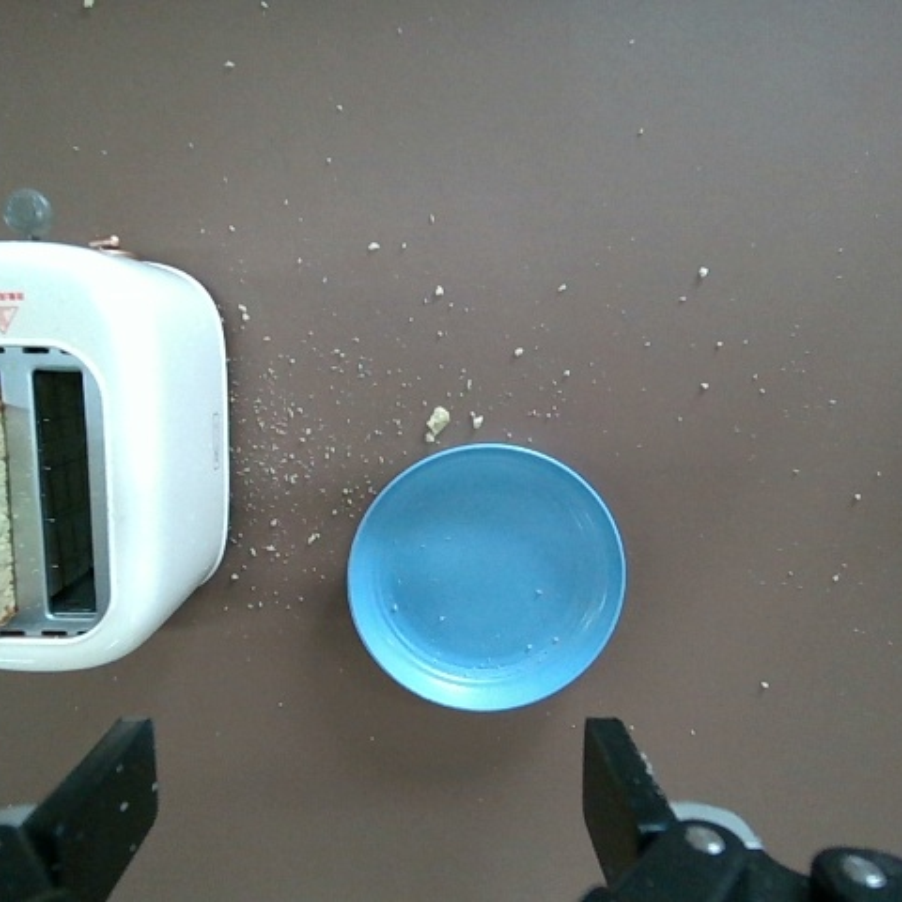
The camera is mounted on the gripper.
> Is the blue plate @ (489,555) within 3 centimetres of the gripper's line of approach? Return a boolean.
false
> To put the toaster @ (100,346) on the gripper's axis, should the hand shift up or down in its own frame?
up
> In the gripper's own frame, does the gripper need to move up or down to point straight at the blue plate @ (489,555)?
down
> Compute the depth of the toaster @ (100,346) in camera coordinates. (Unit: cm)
35.3 centimetres
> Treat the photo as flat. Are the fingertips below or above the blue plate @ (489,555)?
below
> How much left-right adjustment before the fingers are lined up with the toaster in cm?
14.5 centimetres to the left
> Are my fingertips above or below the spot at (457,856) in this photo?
above
